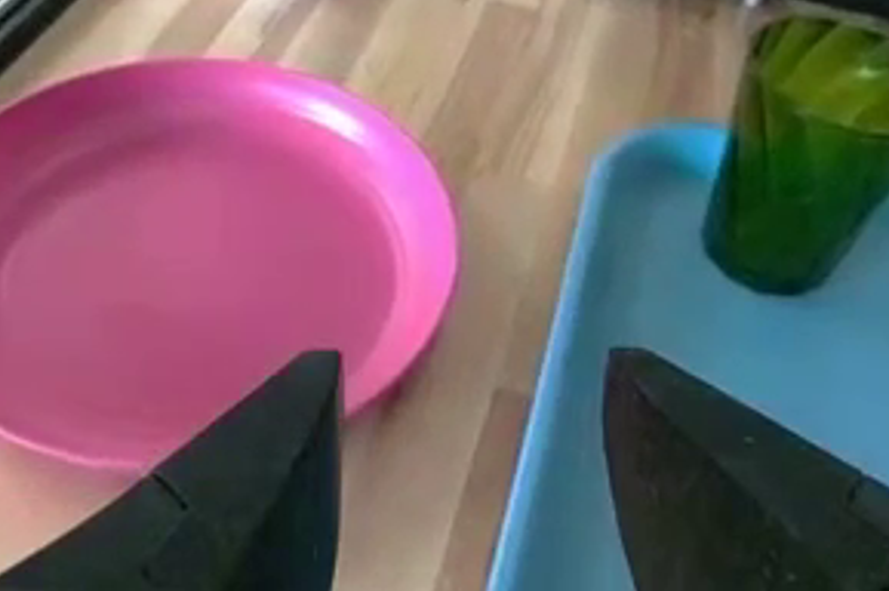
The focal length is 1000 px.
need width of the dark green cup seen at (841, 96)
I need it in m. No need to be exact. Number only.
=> 0.08
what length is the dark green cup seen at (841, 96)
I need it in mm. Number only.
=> 130
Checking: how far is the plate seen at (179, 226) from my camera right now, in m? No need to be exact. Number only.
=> 0.49
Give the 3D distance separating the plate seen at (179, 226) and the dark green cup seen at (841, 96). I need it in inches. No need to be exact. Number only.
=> 13
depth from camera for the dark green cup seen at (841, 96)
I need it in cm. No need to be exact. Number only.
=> 45
